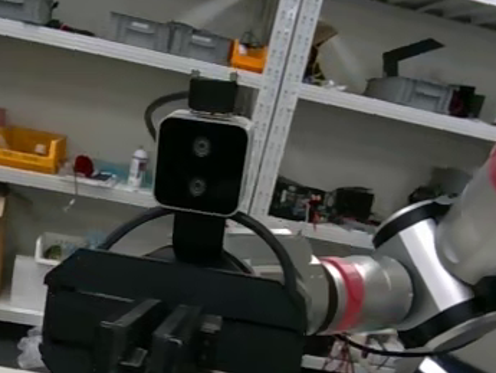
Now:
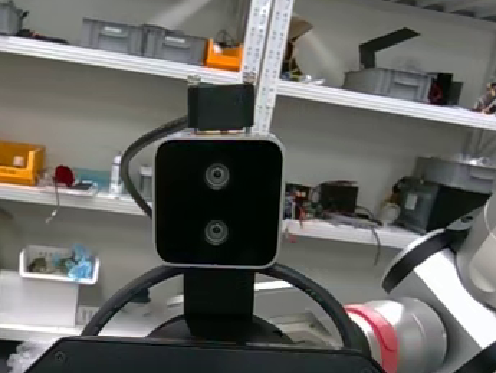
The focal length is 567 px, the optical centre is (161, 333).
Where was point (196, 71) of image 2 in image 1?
[217, 69]
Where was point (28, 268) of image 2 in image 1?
[43, 254]
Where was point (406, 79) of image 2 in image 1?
[427, 90]
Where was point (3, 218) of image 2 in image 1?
[22, 204]
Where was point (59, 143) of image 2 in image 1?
[81, 134]
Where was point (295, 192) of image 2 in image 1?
[310, 195]
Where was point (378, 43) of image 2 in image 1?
[402, 53]
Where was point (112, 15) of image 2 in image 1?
[141, 10]
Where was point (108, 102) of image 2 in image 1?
[132, 96]
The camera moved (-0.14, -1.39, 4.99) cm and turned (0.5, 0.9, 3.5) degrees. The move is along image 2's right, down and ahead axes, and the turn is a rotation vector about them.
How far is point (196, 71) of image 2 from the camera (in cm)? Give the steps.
Match in image 1: (217, 69)
Lens distortion: small
Corrected for the turn = (217, 69) rotated by (-0.5, -0.9, -3.5) degrees = (192, 73)
Shift in x = 192 − 196 = -4 px, too small to triangulate
Depth ≈ 223.2 cm
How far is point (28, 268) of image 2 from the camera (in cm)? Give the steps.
Match in image 1: (43, 254)
Lens distortion: small
Corrected for the turn = (43, 254) rotated by (-0.5, -0.9, -3.5) degrees = (29, 266)
Shift in y = 266 − 268 = -2 px, too small to triangulate
Depth ≈ 262.6 cm
